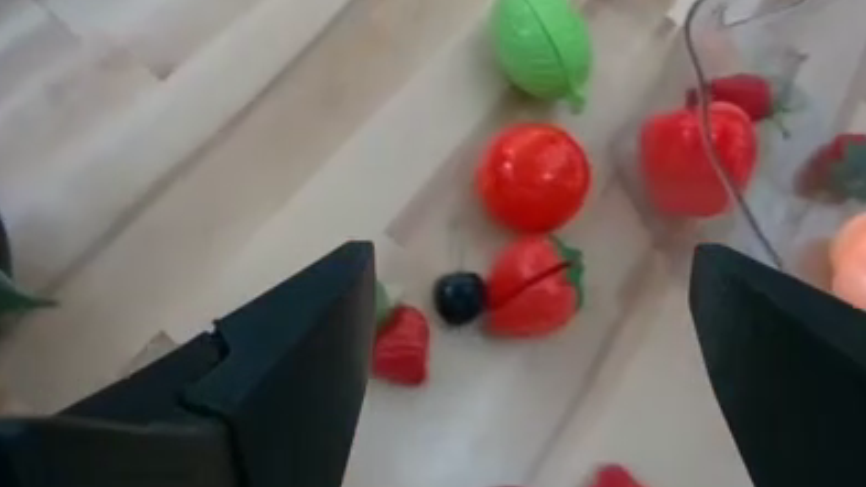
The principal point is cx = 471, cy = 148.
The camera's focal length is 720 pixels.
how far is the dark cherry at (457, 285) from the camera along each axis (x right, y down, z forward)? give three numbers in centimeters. (-0.6, 6.1, 32.0)
